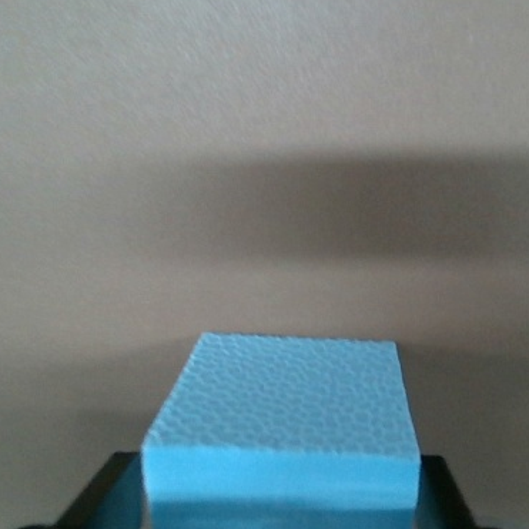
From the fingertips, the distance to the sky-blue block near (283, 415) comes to 4.7 cm.
